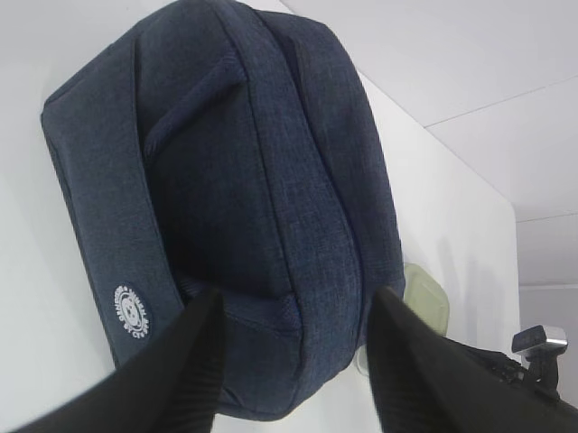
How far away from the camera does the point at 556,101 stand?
0.578 meters

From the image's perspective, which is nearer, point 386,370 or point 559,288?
point 386,370

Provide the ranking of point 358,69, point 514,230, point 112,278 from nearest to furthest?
point 112,278, point 358,69, point 514,230

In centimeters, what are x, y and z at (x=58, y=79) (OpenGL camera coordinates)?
(-16.6, 8.8, -32.3)

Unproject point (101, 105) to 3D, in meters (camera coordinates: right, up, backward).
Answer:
(-0.106, 0.055, -0.252)

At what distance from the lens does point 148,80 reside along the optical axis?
9.01 inches

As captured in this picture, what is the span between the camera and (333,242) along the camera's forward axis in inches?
8.29

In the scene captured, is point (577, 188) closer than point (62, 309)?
No

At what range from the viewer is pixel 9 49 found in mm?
305

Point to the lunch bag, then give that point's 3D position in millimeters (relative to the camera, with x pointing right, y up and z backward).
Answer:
(244, 207), at (-20, -3, -201)

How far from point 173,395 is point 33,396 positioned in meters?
0.271

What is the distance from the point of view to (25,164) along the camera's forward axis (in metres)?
0.301

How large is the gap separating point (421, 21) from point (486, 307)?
46.0 centimetres

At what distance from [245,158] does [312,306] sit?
0.072m

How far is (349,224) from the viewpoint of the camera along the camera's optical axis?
0.223 metres

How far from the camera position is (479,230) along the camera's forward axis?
2.444ft

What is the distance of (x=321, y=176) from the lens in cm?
22.0

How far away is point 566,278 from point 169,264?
3.946 feet
